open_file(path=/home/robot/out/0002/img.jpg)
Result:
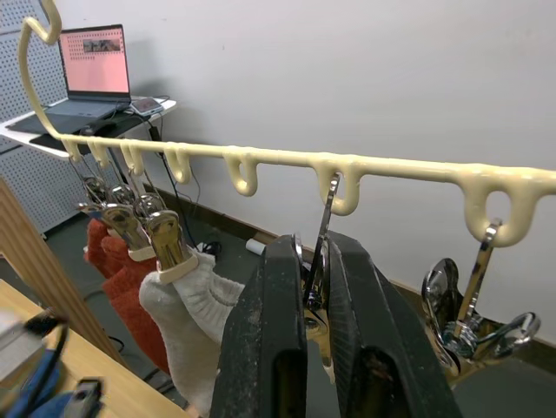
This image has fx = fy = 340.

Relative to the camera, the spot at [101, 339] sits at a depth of 0.575 metres.
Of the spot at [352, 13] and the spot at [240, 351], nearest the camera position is the spot at [240, 351].
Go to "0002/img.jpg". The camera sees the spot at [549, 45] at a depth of 0.566 metres.
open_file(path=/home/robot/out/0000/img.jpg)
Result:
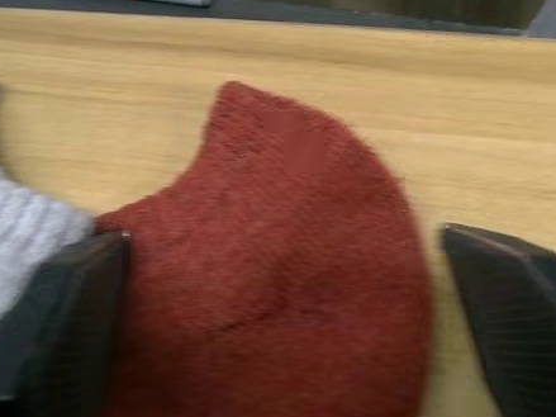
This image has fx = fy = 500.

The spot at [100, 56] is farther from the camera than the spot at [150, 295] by 0.054 metres.
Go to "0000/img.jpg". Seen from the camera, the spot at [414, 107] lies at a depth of 0.147 metres.
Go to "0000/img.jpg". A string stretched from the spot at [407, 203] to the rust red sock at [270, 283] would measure 0.039 metres.
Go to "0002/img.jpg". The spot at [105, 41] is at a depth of 1.091 metres.
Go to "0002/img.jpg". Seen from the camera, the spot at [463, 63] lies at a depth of 0.648 metres.
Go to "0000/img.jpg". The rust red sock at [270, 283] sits 0.103 metres from the camera.
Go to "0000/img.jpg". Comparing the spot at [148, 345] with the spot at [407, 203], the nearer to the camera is the spot at [148, 345].
